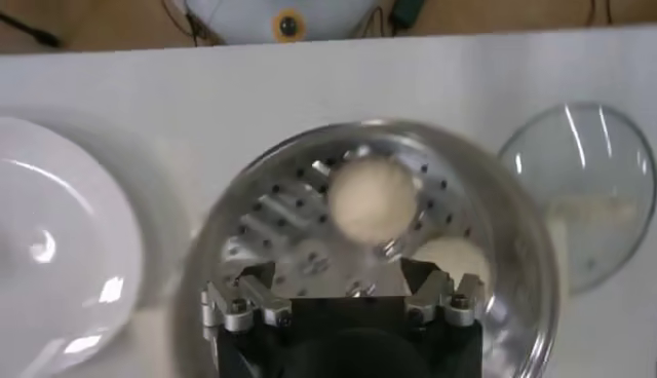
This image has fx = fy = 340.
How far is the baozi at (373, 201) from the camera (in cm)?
28.1
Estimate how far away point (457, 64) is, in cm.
44.7
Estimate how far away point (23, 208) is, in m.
0.400
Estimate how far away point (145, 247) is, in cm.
43.2
